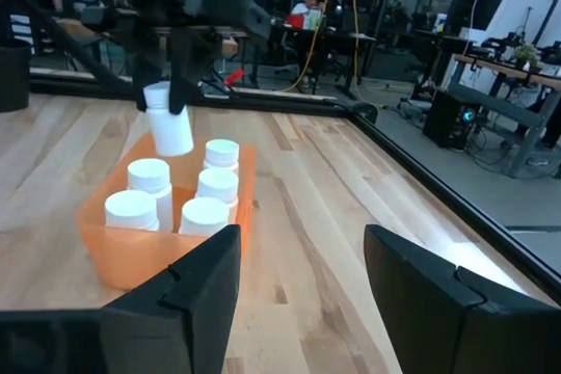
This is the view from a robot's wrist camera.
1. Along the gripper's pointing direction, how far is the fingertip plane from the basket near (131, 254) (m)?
Around 0.109 m to go.
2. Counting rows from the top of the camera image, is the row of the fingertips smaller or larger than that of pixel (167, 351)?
The row number is smaller for the fingertips.
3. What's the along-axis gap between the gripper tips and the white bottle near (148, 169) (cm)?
18.1 cm forward.
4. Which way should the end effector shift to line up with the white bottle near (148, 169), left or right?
Confirmed: left.
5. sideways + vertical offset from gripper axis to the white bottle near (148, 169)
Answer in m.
It's 0.123 m to the left and 0.032 m down.
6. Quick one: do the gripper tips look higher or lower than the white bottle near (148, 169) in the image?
The gripper tips are lower in the image.
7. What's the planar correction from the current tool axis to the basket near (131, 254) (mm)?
In the gripper's own frame, pointing the fingers straight at the basket near (131, 254) calls for a shift of 114 mm to the left and 71 mm down.
